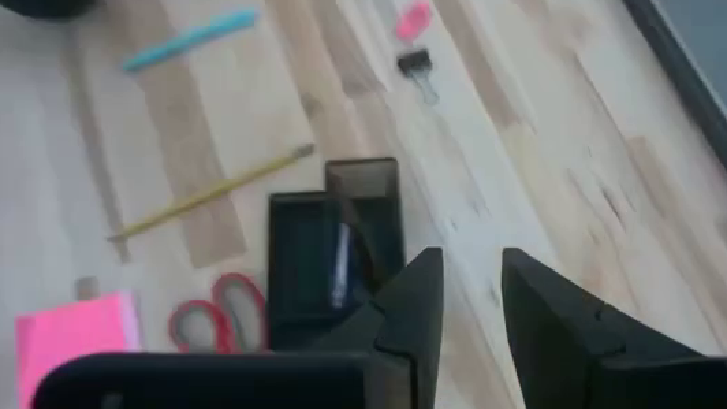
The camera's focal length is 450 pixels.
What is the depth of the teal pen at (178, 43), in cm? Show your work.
Real size ≈ 13.5 cm
Opposite edges: (124, 65), (256, 13)
Apparent size = √((256 - 124)² + (65 - 13)²) = 142 px
Distance from the camera = focal length · real size / apparent size = 450 · 13.5 / 142 = 42.8 cm
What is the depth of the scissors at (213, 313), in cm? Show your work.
Real size ≈ 7.4 cm
Opposite edges: (170, 317), (264, 310)
Apparent size = √((264 - 170)² + (317 - 310)²) = 94 px
Distance from the camera = focal length · real size / apparent size = 450 · 7.4 / 94 = 35.4 cm
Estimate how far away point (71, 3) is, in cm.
40.9
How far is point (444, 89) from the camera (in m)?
0.466
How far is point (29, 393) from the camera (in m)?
0.314
